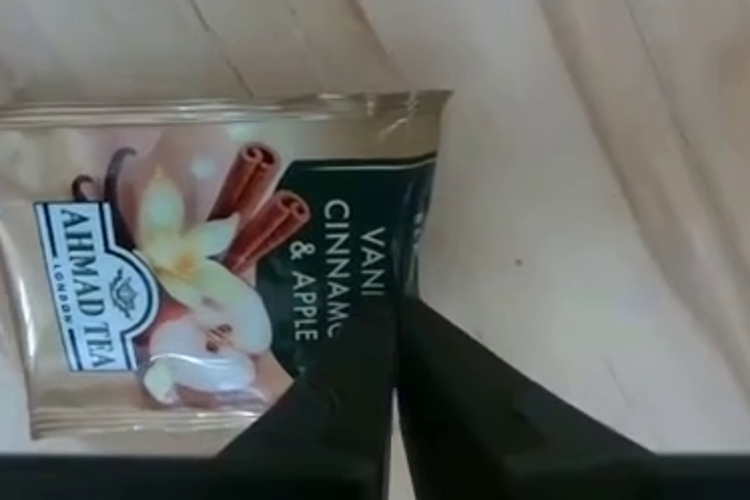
Determine whether the pale tan sachet at x=187, y=276 is within 0.066 m of the end-effector fingertips.
Yes.
